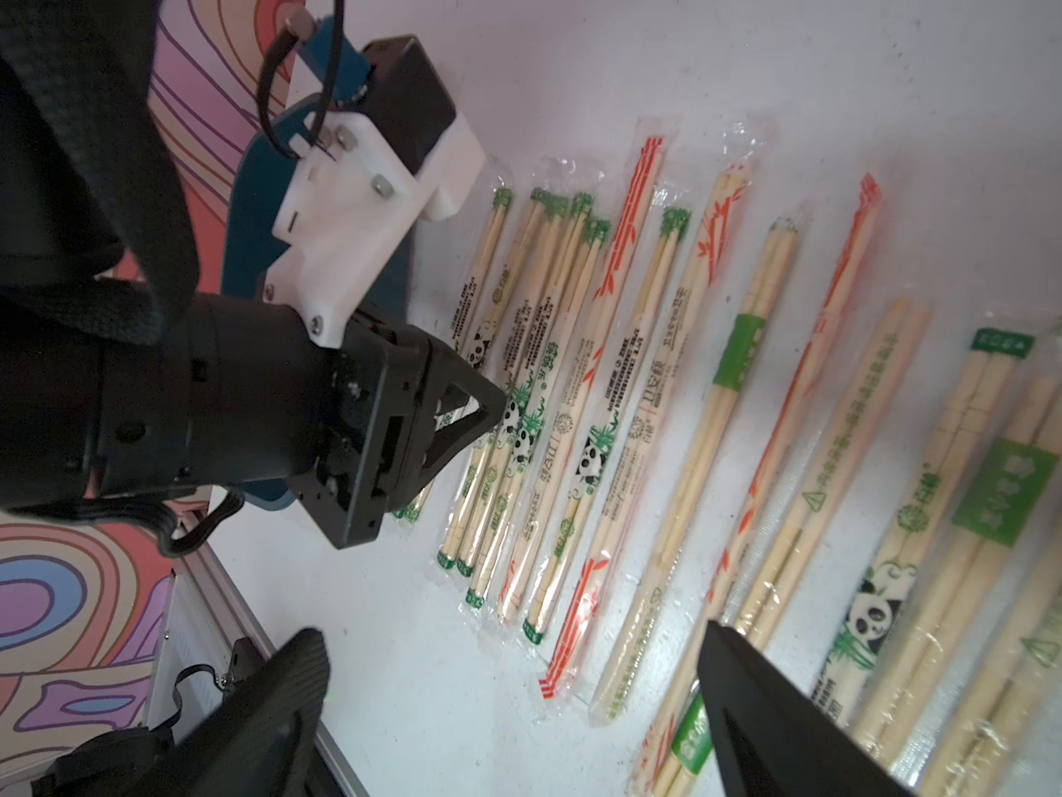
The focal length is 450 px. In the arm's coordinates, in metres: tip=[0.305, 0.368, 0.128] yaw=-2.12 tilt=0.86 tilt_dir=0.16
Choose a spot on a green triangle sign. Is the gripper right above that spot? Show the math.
Green triangle sign: at (1042, 651)
Spot straight below the gripper: (687, 569)
Error right in the image ≈ 0.097 m
Error up in the image ≈ -0.009 m
Image right, in the arm's axes = (cos(yaw), sin(yaw)) = (cos(-2.12), sin(-2.12)) = (-0.522, -0.853)
Image up, in the arm's axes = (-sin(yaw), cos(yaw)) = (0.853, -0.522)
Move = error right × image right + error up × image up = 0.097 × (-0.522, -0.853) + (-0.009) × (0.853, -0.522) = (-0.058, -0.078) m
New position = tip + move = (0.305, 0.368) + (-0.058, -0.078) = (0.247, 0.290) m
Length of the move = √((-0.058)² + (-0.078)²) = 0.097 m
Lined up (within 0.02 m)? 0.097 ≥ 0.02, so no
